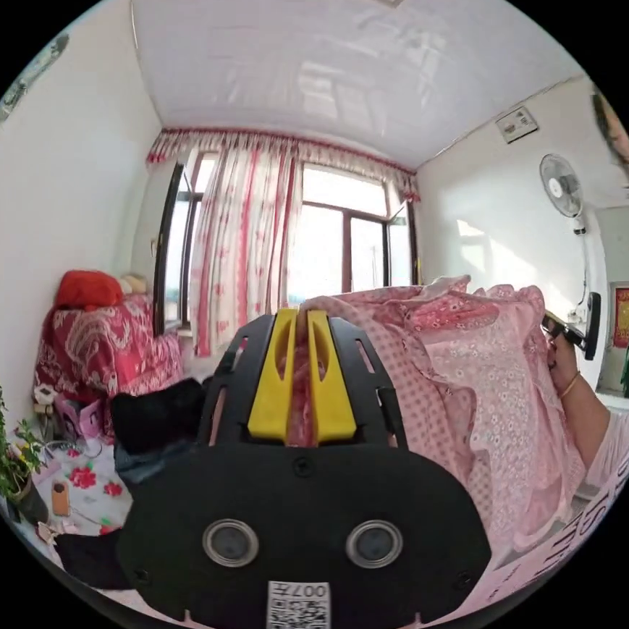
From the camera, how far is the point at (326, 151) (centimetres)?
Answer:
217.1 centimetres
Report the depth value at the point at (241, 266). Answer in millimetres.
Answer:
1971 millimetres
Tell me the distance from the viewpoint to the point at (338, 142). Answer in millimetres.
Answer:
2129 millimetres
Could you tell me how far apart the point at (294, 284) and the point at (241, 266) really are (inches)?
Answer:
26.0 inches
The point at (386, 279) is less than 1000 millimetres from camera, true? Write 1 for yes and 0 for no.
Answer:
0
